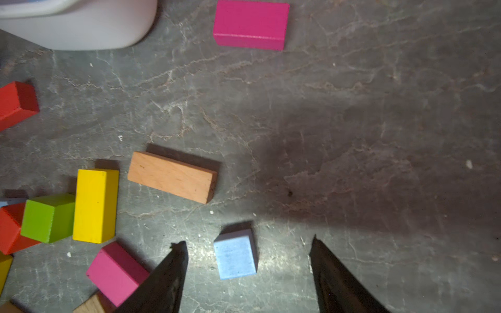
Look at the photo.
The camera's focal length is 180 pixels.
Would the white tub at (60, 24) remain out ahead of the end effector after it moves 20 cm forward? No
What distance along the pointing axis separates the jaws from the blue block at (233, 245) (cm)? 3.1 cm.
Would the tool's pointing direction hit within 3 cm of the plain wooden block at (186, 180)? No
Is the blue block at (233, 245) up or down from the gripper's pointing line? Move the gripper down.
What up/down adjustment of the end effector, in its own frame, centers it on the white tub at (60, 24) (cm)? It's 10.9 cm up in the gripper's frame.
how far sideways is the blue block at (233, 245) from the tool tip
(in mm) Probably 11 mm to the left.
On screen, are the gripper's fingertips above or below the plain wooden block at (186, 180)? In the photo, the gripper's fingertips are below the plain wooden block at (186, 180).
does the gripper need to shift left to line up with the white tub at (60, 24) Yes
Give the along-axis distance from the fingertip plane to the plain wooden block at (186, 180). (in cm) Still 5.8 cm.
